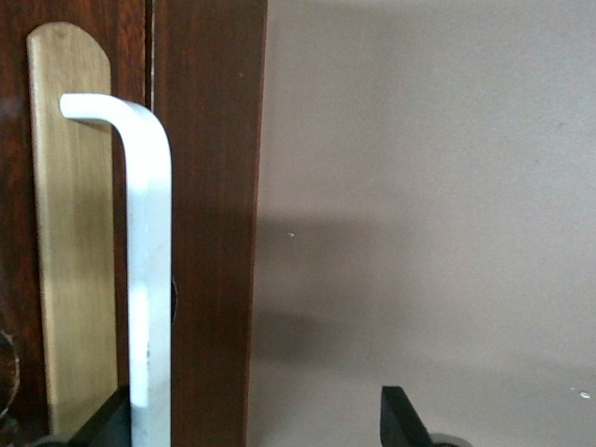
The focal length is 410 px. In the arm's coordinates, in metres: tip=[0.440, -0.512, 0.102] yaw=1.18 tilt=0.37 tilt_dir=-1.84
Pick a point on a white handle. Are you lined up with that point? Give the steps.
White handle: at (140, 127)
Spot straight below the gripper: (333, 326)
Error right in the image: about -0.014 m
Error up in the image: about 0.106 m
Image right, in the arm's axes = (cos(yaw), sin(yaw)) = (cos(1.18), sin(1.18)) = (0.381, 0.925)
Image up, in the arm's axes = (-sin(yaw), cos(yaw)) = (-0.925, 0.381)
Move = error right * image right + error up * image up = -0.014 * (0.381, 0.925) + 0.106 * (-0.925, 0.381) = (-0.103, 0.027) m
Goal = tip + move = (0.440, -0.512) + (-0.103, 0.027) = (0.337, -0.485) m
Length of the move = sqrt((-0.103)^2 + 0.027^2) = 0.106 m
Lined up (within 0.02 m)? 0.106 >= 0.02, so no
